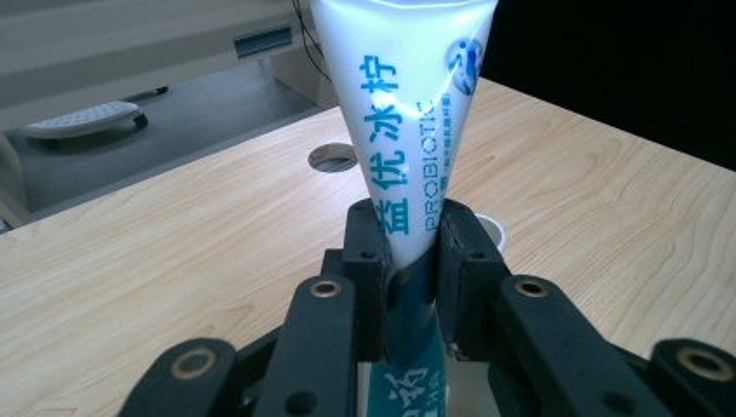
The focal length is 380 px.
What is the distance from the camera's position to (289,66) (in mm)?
1745

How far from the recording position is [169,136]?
5.094ft

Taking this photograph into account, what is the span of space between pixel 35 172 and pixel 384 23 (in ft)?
5.962

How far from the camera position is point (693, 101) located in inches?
34.01

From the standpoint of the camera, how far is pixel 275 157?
0.361 meters

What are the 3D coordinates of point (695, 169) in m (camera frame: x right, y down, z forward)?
(0.282, -0.034, 0.323)

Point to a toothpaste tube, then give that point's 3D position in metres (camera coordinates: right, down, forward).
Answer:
(408,112), at (0.008, -0.020, 0.077)

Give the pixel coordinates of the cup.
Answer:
(492, 228)

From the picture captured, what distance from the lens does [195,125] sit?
5.252 ft

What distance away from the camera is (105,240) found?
0.939 ft

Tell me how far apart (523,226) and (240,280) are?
20.6cm

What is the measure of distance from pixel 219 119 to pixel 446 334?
1.748m

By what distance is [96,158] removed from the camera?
4.737 feet

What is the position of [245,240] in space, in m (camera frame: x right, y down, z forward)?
(-0.091, 0.024, 0.281)

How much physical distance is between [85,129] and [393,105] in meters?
1.809

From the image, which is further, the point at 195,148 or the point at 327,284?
the point at 195,148

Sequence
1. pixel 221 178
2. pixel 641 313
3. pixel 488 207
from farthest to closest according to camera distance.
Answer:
pixel 221 178
pixel 488 207
pixel 641 313

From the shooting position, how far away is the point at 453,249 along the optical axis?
8.1 centimetres

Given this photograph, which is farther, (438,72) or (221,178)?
(221,178)
